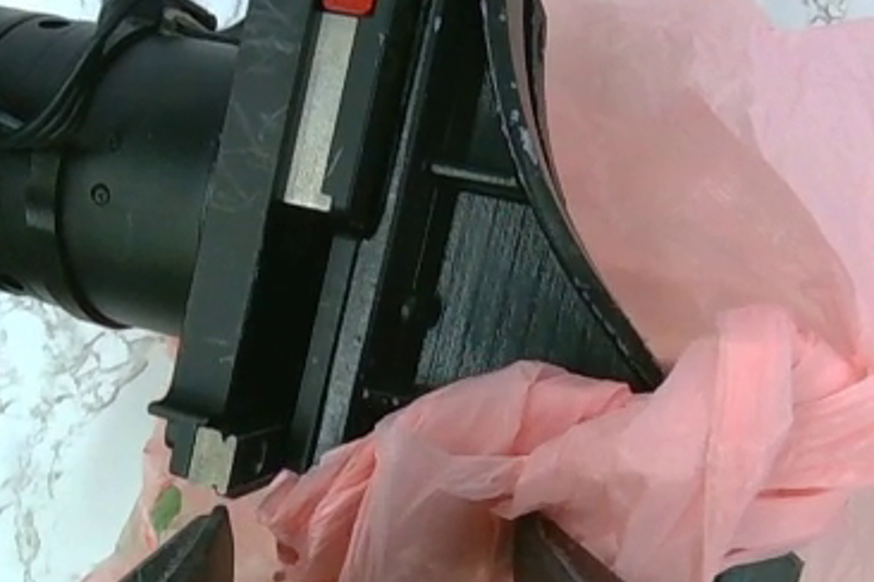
Q: Should a centred tool travel away from or towards the left side of the frame to grab the plastic bag seen at (834, 225)?
A: away from
Q: Would the plastic bag seen at (834, 225) appear on the right or left if this photo were shown mirrored?
A: left
